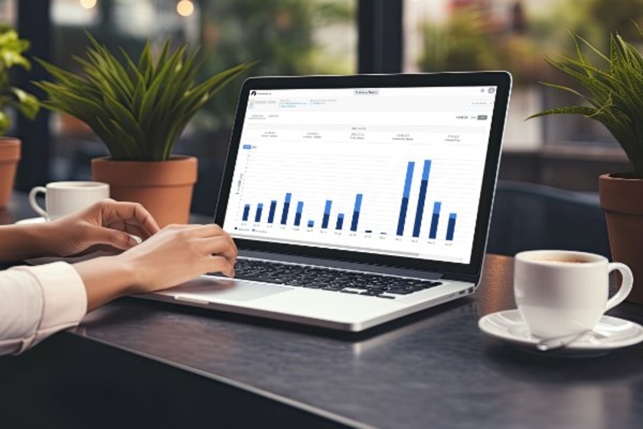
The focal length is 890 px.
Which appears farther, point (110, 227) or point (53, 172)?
point (53, 172)

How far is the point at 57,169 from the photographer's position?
3.47 meters

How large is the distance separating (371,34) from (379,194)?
4.23 feet

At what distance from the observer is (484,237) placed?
40.0 inches

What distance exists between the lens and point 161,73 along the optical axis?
1.44 metres

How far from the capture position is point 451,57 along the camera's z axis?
105 inches

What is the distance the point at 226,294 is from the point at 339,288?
0.42ft

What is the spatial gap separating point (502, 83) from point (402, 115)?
0.14 metres

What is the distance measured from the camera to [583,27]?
7.95 feet

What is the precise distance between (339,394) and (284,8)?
95.7 inches

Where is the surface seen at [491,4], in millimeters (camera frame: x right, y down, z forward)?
(511, -630, 2656)

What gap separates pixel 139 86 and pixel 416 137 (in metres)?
0.55

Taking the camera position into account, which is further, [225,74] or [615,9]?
[615,9]

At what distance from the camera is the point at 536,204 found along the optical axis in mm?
2023

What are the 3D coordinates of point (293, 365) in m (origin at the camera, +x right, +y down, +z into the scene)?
(-0.02, 0.13, 0.76)

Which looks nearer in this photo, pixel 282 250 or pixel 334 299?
pixel 334 299

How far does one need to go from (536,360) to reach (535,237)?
127 cm

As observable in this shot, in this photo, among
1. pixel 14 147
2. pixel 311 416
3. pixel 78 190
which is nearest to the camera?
pixel 311 416

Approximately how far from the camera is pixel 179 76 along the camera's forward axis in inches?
57.2

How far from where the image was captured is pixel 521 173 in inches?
107

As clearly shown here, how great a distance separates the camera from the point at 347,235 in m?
1.12

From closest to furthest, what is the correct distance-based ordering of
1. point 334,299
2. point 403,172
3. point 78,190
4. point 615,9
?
point 334,299 < point 403,172 < point 78,190 < point 615,9

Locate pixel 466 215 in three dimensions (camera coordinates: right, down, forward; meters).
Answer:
(0.17, 0.00, 1.04)
